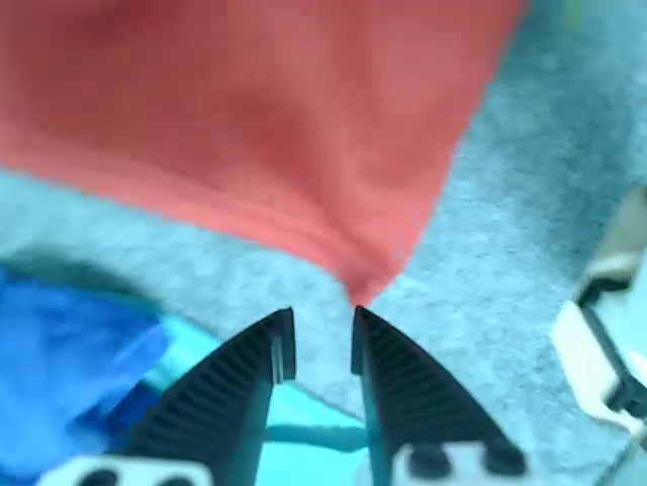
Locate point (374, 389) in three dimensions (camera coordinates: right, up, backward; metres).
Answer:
(0.012, -0.031, -0.096)

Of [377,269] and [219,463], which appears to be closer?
[219,463]

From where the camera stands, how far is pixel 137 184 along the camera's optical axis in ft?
0.519

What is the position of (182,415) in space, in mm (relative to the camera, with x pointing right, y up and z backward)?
(-26, -34, -90)

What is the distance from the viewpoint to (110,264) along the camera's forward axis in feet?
0.553

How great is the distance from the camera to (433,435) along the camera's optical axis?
0.083 m

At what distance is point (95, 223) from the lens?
161 millimetres

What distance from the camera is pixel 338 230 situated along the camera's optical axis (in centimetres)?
17.9

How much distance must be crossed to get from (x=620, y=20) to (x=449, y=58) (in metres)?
0.066

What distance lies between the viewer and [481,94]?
0.545 ft

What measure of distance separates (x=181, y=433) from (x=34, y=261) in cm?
11.0

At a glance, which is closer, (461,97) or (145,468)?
(145,468)

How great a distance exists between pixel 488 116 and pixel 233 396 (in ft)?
0.444

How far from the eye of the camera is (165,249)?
0.558ft

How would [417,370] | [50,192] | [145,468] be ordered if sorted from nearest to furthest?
[145,468] < [417,370] < [50,192]

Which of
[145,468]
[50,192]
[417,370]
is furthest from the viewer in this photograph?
[50,192]

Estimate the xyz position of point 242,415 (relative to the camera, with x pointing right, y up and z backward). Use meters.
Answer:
(-0.015, -0.035, -0.091)

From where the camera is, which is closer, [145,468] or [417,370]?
[145,468]

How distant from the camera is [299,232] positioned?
177 mm

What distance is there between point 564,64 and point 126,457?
18.1 centimetres

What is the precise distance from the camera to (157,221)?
16.5 centimetres

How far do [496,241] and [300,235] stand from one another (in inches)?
3.40
